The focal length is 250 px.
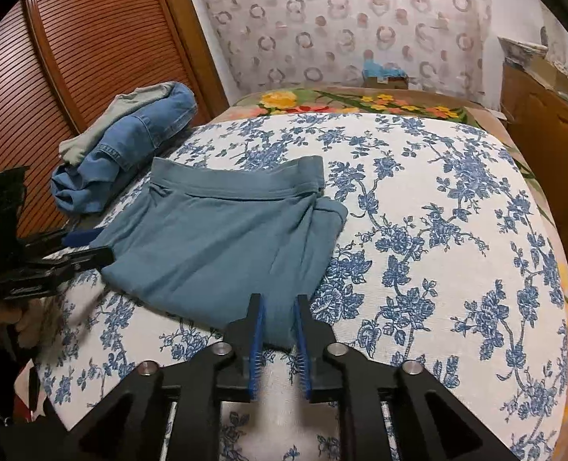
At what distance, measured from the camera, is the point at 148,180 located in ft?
1.07

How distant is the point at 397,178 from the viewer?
20.9 centimetres

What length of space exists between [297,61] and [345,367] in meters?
2.14

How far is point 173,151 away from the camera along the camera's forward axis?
14.67 inches

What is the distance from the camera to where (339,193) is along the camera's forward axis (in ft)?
0.69

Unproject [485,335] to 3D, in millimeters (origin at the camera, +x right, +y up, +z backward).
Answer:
(120, -59, -104)

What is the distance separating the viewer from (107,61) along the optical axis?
64.5 cm

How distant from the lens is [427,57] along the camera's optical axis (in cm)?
128.1

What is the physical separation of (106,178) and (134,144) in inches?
2.56

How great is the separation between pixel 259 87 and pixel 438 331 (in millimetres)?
2311

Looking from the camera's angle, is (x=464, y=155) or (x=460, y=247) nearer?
(x=460, y=247)

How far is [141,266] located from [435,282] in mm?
222

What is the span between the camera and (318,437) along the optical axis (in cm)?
9.5

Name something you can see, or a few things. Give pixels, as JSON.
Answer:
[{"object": "louvred wooden door", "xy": [42, 87]}]

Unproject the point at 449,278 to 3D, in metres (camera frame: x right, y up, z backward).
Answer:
(0.107, -0.029, -0.136)

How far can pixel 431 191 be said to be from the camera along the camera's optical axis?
0.19 metres

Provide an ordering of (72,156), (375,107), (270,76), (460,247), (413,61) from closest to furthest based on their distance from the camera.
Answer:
(460,247) → (72,156) → (375,107) → (413,61) → (270,76)

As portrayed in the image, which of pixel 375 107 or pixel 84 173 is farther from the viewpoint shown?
pixel 375 107
